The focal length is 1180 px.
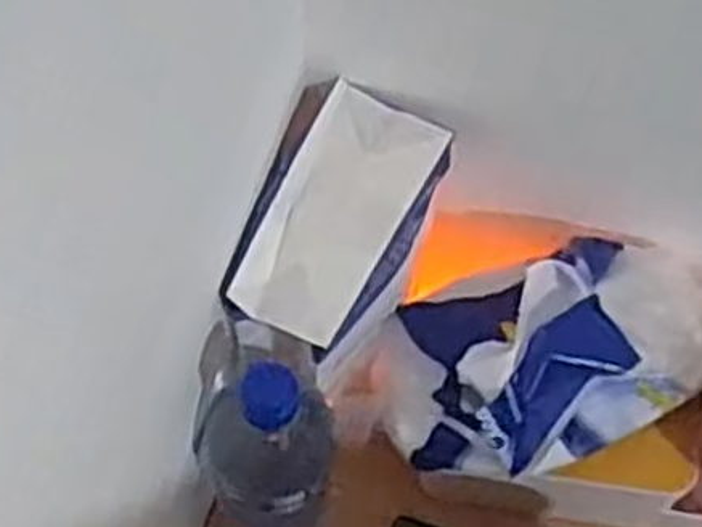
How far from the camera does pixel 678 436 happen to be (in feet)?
2.392

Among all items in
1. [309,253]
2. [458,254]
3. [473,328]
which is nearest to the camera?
[309,253]

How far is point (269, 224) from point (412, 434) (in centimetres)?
16.7

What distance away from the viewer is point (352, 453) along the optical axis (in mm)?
775

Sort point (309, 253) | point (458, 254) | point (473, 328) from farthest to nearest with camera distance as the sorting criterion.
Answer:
point (458, 254), point (473, 328), point (309, 253)

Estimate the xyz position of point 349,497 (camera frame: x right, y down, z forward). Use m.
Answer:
(-0.001, 0.153, 0.775)

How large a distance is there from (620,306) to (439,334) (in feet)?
0.348

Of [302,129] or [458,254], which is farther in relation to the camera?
[458,254]

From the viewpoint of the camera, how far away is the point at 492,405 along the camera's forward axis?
0.660m

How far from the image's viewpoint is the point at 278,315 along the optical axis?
2.085 feet

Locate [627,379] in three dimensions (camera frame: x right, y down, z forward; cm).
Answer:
(16.0, 6.8, 69.7)

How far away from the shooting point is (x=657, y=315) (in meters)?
0.699

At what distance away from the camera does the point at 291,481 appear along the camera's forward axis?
0.683 metres

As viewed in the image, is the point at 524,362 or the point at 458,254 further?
the point at 458,254

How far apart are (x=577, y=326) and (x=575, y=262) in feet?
0.155

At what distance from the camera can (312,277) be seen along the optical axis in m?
0.642

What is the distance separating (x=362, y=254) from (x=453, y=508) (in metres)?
0.236

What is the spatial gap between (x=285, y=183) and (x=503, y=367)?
0.159 m

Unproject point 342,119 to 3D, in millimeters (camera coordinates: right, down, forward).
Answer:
(-5, -82, 671)

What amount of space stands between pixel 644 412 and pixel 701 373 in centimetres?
4.0

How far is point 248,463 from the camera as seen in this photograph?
0.680 meters

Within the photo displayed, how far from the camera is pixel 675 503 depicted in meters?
0.752
